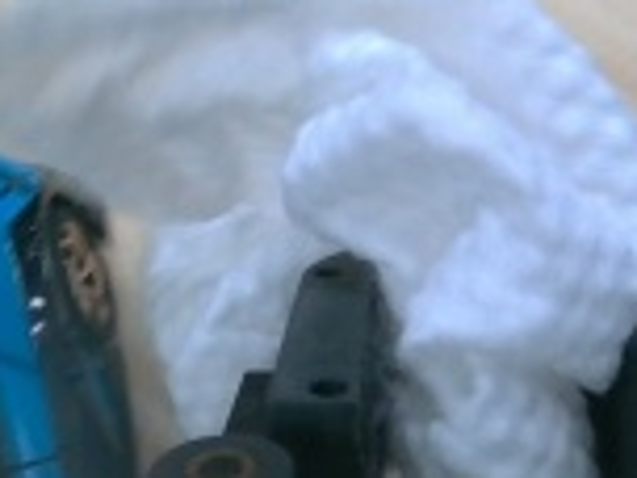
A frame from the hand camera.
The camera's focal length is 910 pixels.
Operator: Distance of the bunched white wipe near (437,249) from the lens? No need to be exact.
Robot: 95mm
Operator: What's the distance from my viewpoint to the point at (14,270)? No need to be exact.
Robot: 131mm
Operator: Quick check: how far is the bunched white wipe near (437,249) from the point at (605,64)? No need to be exact.
Robot: 77mm
